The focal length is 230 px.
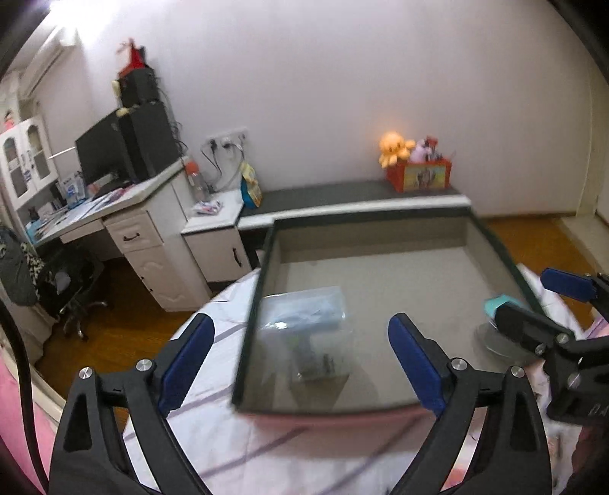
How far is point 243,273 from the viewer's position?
116.5cm

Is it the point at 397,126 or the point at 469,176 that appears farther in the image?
the point at 469,176

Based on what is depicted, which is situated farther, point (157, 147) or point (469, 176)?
point (469, 176)

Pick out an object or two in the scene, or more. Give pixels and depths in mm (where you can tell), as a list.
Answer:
- clear plastic packet (304, 327)
- white desk (125, 213): 775 mm
- white striped bedsheet (213, 430): 147 mm
- large shallow grey tray (266, 266): 240 mm

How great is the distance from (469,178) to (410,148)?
615mm

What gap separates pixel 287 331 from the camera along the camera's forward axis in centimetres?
13.4

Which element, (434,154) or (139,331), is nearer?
(434,154)

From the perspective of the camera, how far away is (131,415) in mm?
41

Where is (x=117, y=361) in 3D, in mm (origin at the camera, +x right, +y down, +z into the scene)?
(-1046, 631, 929)

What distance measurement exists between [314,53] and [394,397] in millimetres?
1270

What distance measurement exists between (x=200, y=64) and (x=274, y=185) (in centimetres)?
81.9

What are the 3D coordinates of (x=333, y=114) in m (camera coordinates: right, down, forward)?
(0.174, -0.687, 1.032)

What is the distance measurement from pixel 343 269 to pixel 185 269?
0.971 m

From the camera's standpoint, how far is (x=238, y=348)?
21.5 cm

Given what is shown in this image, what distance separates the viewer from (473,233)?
0.814ft

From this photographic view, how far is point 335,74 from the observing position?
35.33 inches

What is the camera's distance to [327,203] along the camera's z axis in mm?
1070

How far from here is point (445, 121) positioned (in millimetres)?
988
